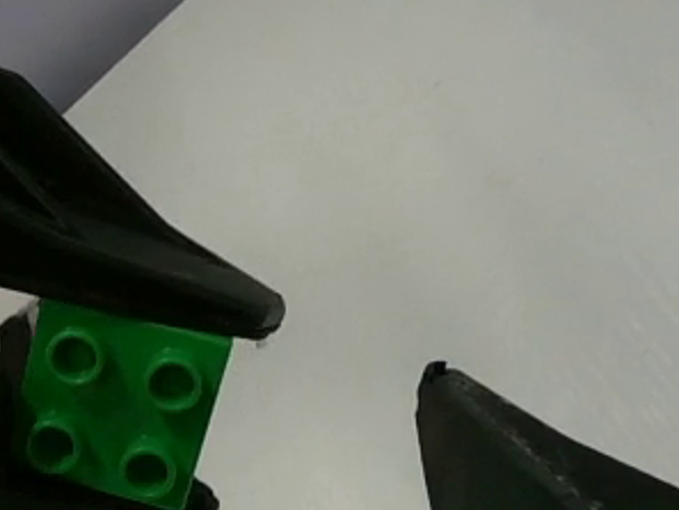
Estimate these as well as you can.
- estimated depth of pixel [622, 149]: 418 millimetres.
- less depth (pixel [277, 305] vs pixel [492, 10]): Pixel [277, 305].
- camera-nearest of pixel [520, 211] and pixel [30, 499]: Pixel [30, 499].
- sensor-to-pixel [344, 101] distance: 519 millimetres.
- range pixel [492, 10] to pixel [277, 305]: 373 millimetres.
